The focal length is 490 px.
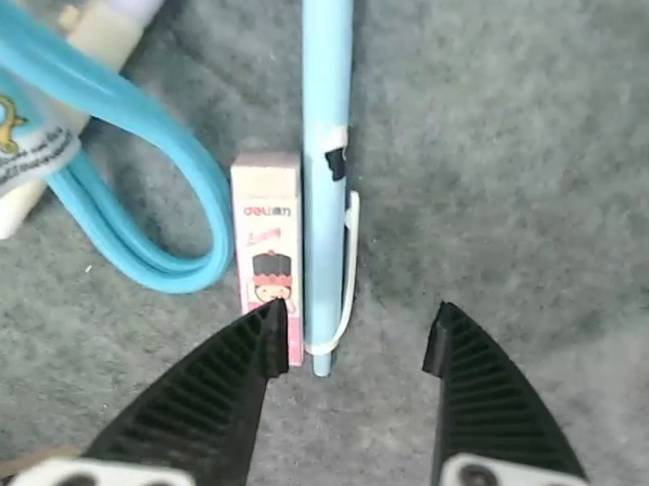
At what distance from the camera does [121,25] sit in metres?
0.108

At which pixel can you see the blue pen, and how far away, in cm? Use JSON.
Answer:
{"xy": [328, 109], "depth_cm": 11.6}

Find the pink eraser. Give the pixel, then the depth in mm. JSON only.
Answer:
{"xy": [266, 228], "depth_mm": 122}

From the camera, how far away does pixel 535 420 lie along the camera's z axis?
0.289ft

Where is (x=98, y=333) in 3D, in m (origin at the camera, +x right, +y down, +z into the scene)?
(-0.072, 0.029, 0.158)

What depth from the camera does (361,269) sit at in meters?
0.143

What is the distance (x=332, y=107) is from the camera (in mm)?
115

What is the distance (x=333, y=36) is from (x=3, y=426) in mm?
177

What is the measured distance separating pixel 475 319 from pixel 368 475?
75 millimetres

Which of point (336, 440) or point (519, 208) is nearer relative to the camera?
point (519, 208)

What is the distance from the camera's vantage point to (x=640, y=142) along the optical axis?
4.84 inches

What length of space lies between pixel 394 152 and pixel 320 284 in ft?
0.134

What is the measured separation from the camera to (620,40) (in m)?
0.113

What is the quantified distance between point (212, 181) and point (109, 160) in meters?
0.031

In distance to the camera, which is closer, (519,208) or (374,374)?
(519,208)

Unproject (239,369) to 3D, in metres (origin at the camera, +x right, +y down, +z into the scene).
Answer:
(-0.018, 0.027, 0.103)

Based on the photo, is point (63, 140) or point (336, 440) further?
point (336, 440)

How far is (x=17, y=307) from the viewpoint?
155 mm

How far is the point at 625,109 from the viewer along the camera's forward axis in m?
0.120
